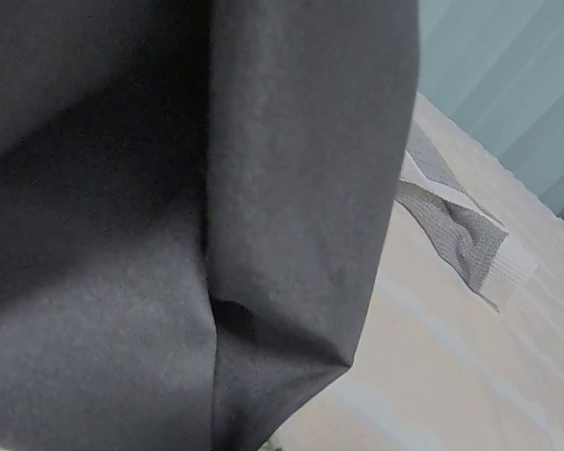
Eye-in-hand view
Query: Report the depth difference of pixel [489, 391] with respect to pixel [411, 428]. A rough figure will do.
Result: Roughly 4 centimeters
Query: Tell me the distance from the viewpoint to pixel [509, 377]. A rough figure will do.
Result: Roughly 18 centimeters
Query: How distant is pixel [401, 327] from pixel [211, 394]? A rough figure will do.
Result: Roughly 12 centimeters
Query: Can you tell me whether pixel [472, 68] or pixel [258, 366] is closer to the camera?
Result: Pixel [258, 366]
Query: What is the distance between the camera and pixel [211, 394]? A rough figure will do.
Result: Roughly 7 centimeters
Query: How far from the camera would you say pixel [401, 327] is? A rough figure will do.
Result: Roughly 16 centimeters
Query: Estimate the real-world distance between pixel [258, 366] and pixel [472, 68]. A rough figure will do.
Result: Roughly 121 centimeters
